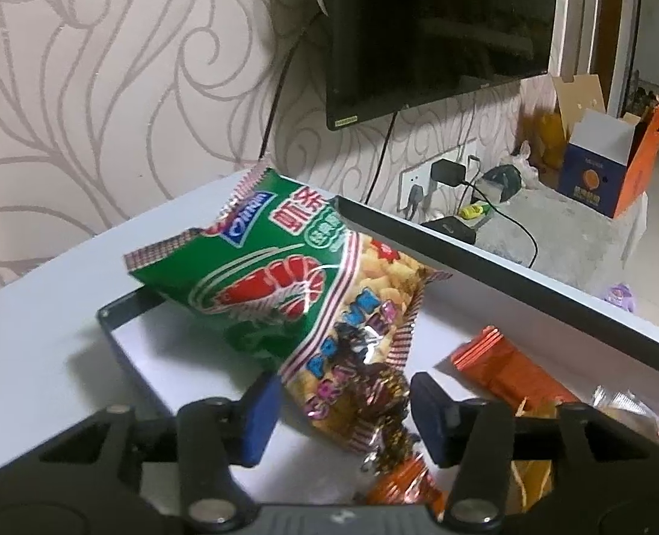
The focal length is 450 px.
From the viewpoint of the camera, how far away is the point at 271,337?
0.628ft

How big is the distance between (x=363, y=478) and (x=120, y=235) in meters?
0.28

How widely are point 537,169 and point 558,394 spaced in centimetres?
124.3

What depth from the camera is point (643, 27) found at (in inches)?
135.95

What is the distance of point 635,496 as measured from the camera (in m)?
0.05

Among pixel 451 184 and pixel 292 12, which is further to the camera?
pixel 451 184

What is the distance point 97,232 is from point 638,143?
1.27 metres

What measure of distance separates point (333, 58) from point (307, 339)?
1.437 ft

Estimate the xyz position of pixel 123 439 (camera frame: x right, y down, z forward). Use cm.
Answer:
(-4.3, 3.6, 8.1)

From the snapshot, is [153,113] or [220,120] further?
[220,120]

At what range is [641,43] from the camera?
353.9 centimetres

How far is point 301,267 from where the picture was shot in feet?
0.62

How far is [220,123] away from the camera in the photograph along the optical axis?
525 millimetres

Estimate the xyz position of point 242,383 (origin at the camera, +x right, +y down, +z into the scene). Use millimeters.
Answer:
(-43, 56, 211)

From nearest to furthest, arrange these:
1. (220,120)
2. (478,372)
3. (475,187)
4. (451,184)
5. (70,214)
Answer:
(478,372), (70,214), (220,120), (451,184), (475,187)

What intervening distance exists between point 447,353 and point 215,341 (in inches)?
4.86

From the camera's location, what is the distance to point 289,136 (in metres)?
0.62

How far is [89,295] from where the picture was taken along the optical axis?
0.27 meters

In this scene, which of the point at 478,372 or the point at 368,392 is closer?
the point at 368,392

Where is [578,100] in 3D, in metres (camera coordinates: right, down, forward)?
(0.767, -0.526, 1.164)

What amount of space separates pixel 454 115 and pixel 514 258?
352mm

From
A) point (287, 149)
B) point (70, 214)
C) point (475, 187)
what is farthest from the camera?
point (475, 187)

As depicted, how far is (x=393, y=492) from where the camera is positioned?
143 millimetres
